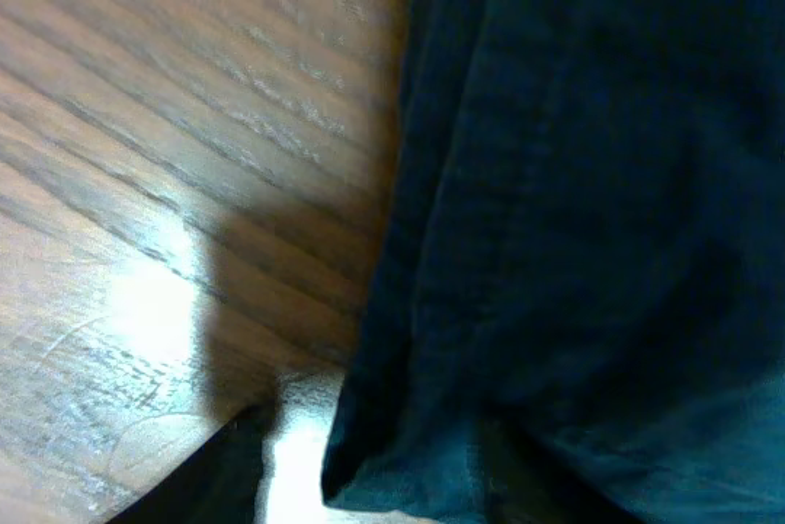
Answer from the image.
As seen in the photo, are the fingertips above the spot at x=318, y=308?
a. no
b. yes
a

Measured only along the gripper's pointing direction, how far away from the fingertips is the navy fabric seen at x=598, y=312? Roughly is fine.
12 mm

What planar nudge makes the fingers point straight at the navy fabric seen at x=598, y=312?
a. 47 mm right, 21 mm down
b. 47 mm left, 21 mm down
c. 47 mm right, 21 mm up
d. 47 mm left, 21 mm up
c

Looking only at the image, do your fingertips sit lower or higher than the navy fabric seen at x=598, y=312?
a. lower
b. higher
a

